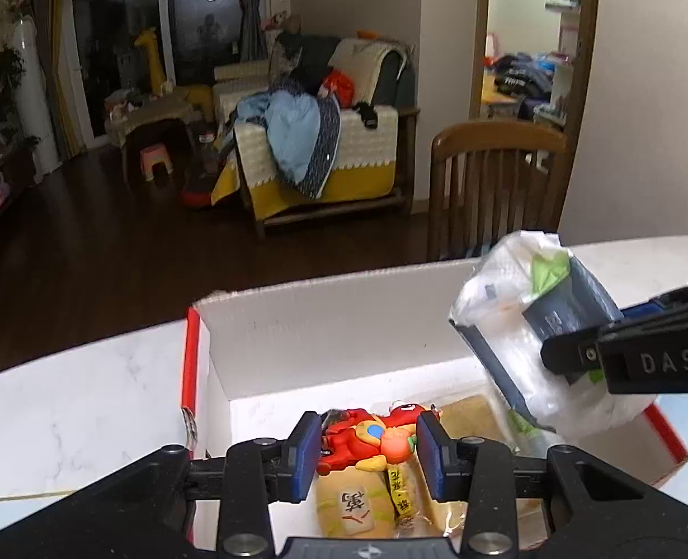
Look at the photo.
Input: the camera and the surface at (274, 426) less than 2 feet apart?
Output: Yes.
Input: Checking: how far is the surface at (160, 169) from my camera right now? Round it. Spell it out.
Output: Ten feet.
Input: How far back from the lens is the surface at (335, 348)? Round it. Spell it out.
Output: One foot.
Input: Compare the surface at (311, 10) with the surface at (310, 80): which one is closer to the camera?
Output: The surface at (310, 80).
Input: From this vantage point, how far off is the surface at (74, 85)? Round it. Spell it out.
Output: Eleven feet.
